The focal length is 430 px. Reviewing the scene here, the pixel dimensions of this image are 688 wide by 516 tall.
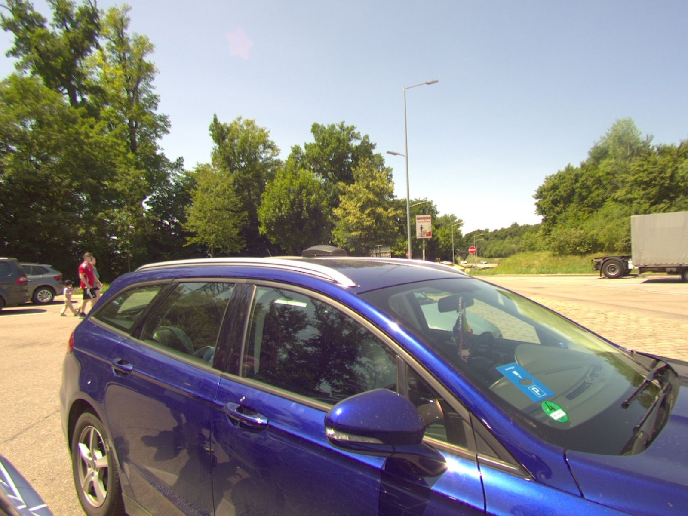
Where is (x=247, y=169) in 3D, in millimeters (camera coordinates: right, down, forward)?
(-10867, -9664, 48012)

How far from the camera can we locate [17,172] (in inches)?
876

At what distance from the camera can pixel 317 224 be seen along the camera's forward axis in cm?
3675

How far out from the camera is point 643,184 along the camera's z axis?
37207mm

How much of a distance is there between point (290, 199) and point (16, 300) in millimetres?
22755

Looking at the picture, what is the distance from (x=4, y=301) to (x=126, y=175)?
16.7 metres

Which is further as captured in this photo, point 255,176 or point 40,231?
point 255,176

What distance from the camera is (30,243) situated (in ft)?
84.8

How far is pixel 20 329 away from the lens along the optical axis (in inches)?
399

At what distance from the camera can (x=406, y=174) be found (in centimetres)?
2716

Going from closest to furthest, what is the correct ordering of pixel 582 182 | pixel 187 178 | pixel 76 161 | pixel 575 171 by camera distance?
pixel 76 161 → pixel 187 178 → pixel 582 182 → pixel 575 171

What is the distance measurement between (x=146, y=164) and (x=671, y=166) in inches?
1705

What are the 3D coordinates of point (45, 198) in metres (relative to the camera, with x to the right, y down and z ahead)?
(-18.40, -3.60, 26.44)

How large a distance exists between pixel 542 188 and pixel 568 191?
3.63 m

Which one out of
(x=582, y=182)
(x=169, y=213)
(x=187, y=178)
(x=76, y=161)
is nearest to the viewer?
(x=76, y=161)

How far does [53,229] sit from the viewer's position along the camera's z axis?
83.1 feet

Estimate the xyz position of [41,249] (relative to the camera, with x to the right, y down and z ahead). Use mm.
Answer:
(-18578, -516, 26371)

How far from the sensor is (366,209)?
25319mm

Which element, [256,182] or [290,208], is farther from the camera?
[256,182]

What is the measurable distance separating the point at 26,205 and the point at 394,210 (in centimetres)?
2166

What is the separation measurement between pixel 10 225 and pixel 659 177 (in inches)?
1904

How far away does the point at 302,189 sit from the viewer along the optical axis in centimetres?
3634

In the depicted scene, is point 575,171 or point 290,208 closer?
point 290,208
